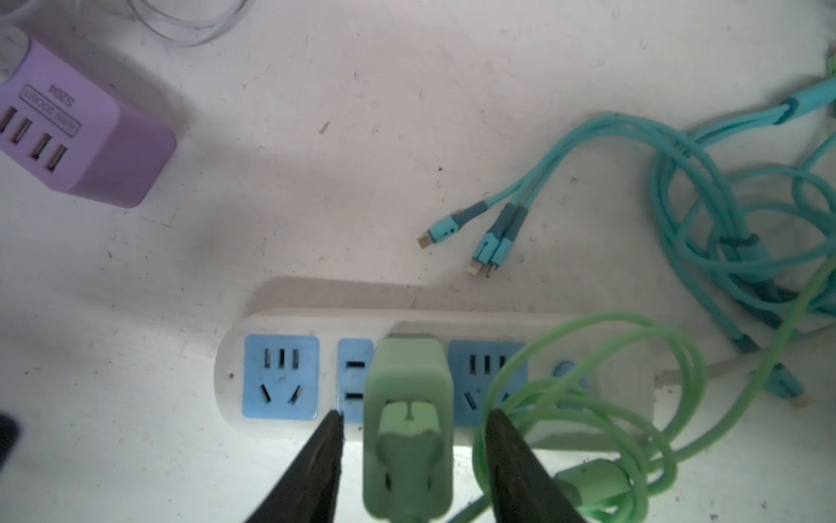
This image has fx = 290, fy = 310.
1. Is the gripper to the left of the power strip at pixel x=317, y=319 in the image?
No
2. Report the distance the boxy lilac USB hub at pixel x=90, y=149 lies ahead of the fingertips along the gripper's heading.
0.081 metres
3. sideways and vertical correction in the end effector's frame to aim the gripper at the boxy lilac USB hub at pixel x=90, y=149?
0.148 metres left, then 0.068 metres up
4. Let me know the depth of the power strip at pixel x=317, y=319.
0.130 metres
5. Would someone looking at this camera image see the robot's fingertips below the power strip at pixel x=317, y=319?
Yes
